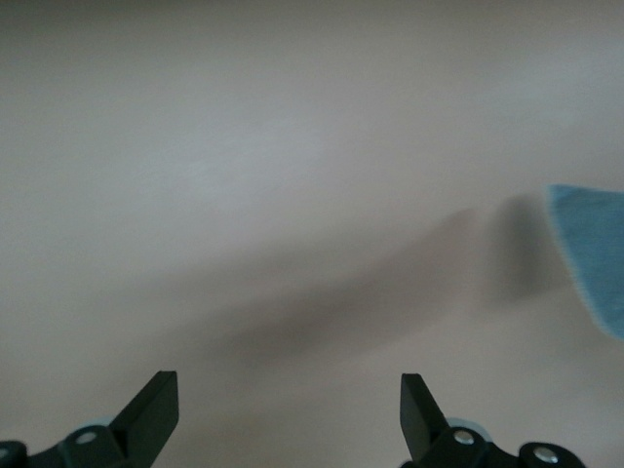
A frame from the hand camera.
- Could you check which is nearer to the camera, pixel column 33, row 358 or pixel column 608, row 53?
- pixel column 33, row 358
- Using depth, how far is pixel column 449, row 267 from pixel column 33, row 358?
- approximately 52.6 cm
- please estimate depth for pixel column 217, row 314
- approximately 46.6 cm
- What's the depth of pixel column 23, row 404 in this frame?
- approximately 43.6 cm
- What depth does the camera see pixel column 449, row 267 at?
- approximately 51.6 cm
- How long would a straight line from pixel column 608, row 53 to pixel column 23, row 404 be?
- approximately 88.1 cm
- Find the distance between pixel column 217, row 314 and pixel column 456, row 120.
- approximately 39.7 cm
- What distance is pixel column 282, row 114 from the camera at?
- approximately 45.7 cm
